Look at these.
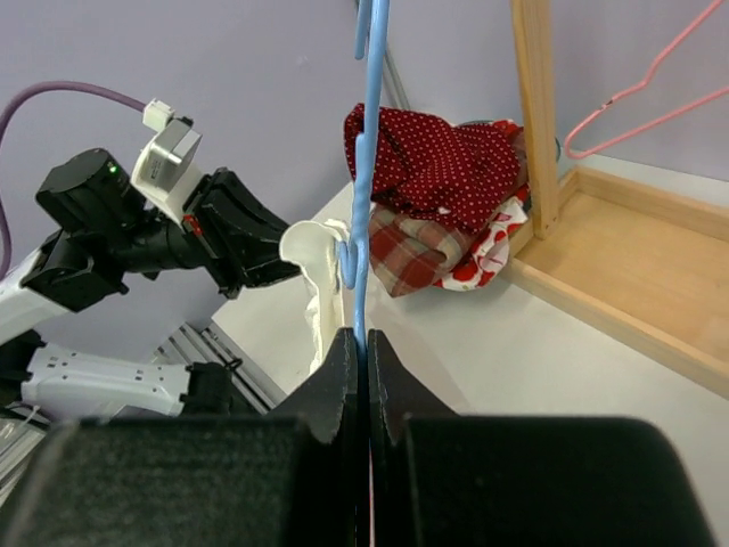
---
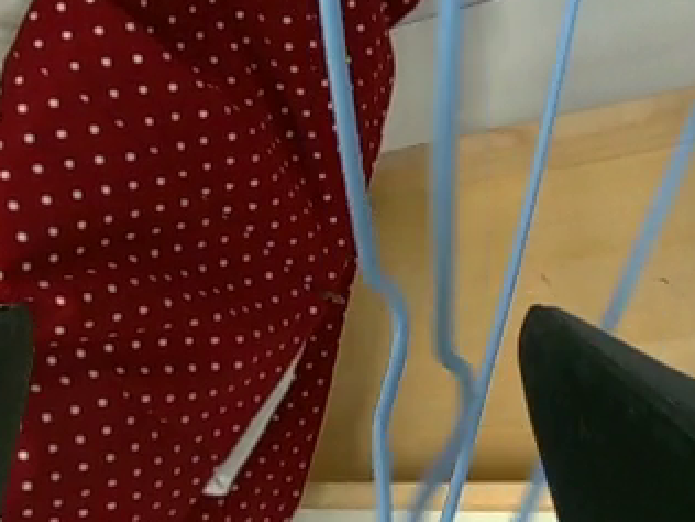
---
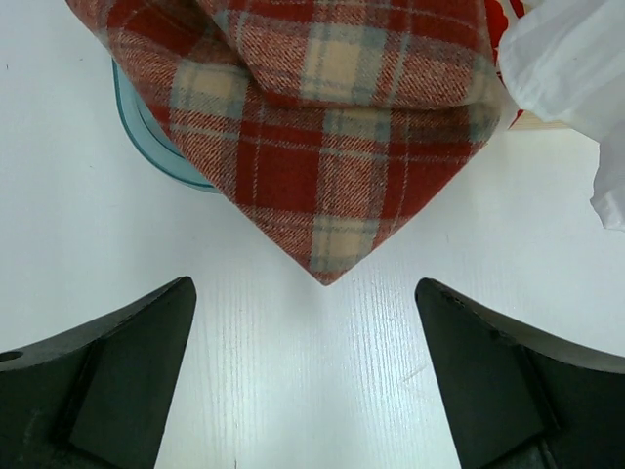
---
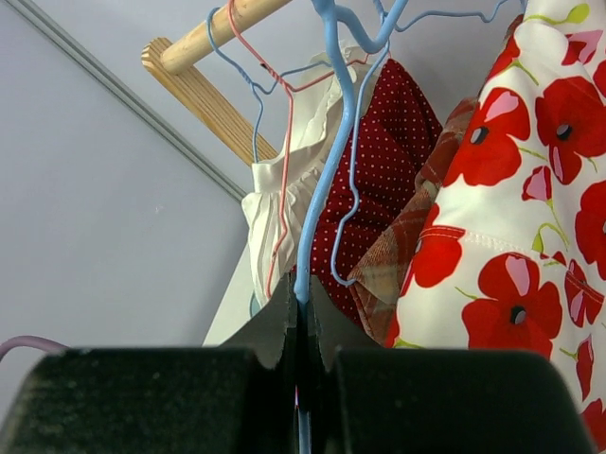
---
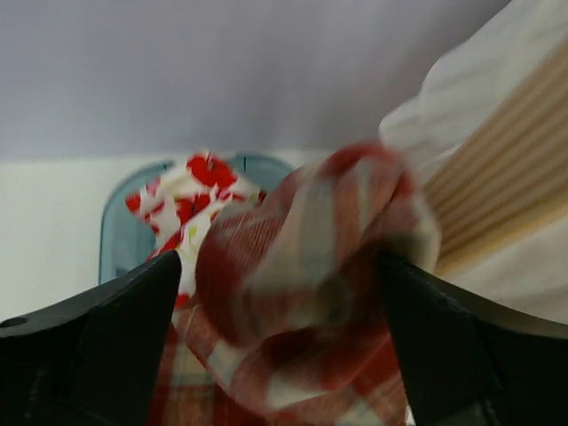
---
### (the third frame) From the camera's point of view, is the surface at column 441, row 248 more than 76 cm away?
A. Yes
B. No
B.

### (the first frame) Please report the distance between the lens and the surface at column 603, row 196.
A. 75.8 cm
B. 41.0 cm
A.

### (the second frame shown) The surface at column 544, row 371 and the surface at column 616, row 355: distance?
2.3 cm

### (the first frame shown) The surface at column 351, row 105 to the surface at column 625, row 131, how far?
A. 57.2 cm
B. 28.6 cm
A.

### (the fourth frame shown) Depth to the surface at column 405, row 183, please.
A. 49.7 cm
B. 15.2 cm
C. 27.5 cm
A.

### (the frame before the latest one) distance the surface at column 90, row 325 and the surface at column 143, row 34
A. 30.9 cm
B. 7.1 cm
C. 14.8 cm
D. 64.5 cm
D.

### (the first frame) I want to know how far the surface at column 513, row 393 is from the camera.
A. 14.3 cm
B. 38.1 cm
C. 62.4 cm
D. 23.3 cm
C.

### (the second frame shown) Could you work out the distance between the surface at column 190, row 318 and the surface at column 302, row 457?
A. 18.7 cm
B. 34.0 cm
A.

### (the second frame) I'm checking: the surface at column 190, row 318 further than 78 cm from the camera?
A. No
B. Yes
A.

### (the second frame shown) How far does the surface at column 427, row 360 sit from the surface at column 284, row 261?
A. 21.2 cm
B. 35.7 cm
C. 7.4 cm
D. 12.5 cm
A.

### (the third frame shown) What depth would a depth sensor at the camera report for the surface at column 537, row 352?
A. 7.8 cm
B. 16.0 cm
A.

